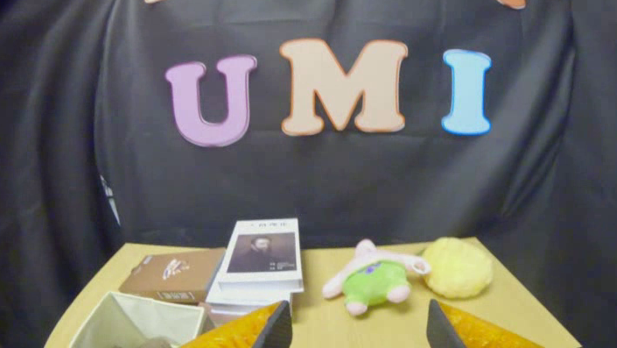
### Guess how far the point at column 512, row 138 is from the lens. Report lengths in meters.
0.79 m

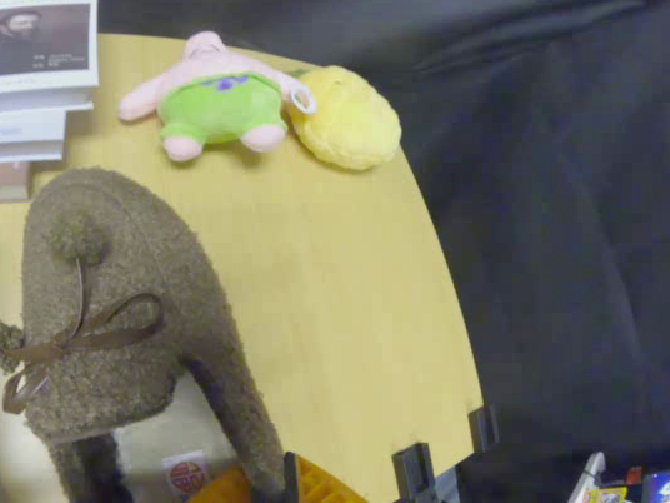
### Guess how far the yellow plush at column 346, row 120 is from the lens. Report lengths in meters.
0.53 m

